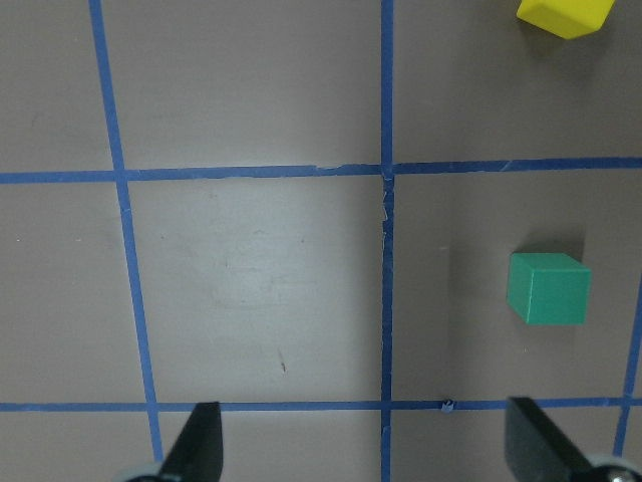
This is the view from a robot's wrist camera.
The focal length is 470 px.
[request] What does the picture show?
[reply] A green block and a partly visible yellow block sit on a grey surface marked with a grid of blue lines, with dark gripper fingers at the bottom edge.
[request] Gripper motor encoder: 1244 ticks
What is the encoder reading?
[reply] The gripper motor encoder reads 1244 ticks.
[request] Can you tell me whether the point at <544, 351> or the point at <408, 93> is closer to the camera?
[reply] It's the point at <408, 93>.
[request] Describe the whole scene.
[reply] The camera looks down on a grey surface divided into squares by blue lines. A green block sits in a square on the right, and a yellow block is cut off by the top edge. Two dark gripper fingers reach in from the bottom of the view.
